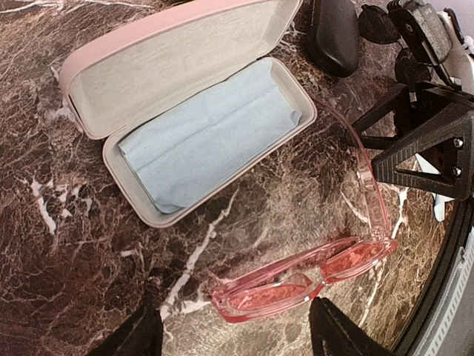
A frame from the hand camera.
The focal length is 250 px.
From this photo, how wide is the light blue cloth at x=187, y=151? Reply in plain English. Somewhere near 6 centimetres.
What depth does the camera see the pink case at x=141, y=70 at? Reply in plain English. About 13 centimetres.
